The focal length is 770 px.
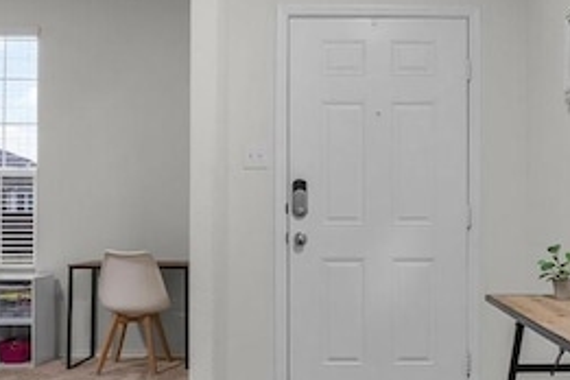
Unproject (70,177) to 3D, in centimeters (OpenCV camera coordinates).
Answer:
(-154, -8, 586)

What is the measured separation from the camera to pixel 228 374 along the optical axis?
12.4 ft

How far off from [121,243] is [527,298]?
380 cm

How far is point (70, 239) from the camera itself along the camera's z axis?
5850 millimetres

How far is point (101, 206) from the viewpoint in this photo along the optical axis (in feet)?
19.1

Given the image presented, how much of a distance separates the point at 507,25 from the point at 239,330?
78.2 inches

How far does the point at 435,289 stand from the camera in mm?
3728

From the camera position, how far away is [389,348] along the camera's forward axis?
3744 millimetres

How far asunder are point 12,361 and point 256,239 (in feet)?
8.72

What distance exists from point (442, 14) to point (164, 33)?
266 centimetres

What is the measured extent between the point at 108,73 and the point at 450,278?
325 cm

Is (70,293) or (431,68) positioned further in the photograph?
(70,293)

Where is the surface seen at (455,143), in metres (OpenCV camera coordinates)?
(0.84, -0.23, 3.73)

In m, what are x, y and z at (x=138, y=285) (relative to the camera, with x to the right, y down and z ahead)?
(-0.91, 0.61, 5.04)

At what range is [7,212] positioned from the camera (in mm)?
5968

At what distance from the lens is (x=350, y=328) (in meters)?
3.75

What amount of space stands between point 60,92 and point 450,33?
325cm

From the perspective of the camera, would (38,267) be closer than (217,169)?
No

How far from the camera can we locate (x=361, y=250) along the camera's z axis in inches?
148

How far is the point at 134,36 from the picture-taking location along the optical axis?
5.85 metres

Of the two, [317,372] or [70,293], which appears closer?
[317,372]
